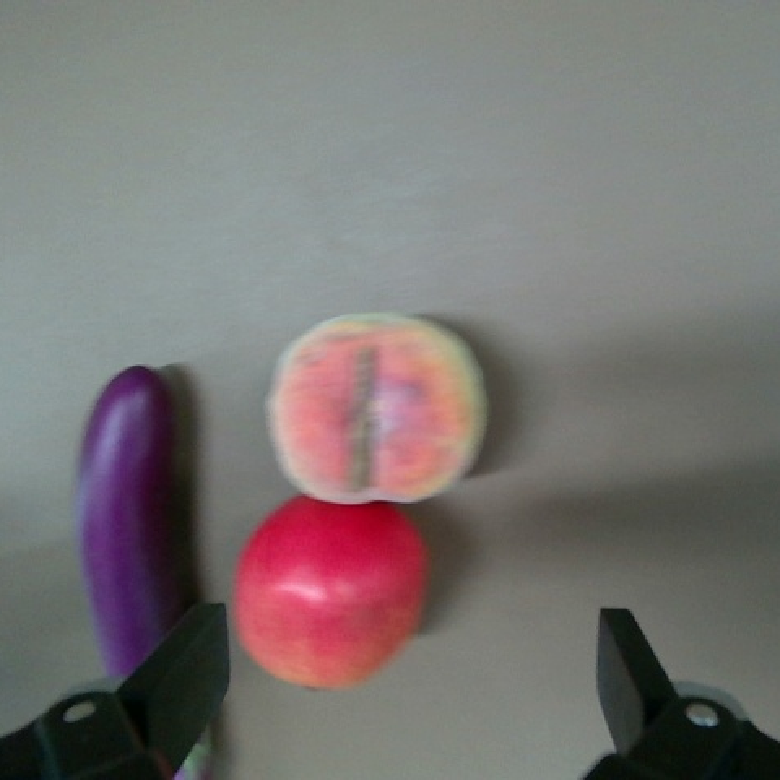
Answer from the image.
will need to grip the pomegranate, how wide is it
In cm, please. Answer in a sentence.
The pomegranate measures 7.5cm across.
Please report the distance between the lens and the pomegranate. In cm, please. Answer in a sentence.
The distance from the camera to the pomegranate is 22.8cm.
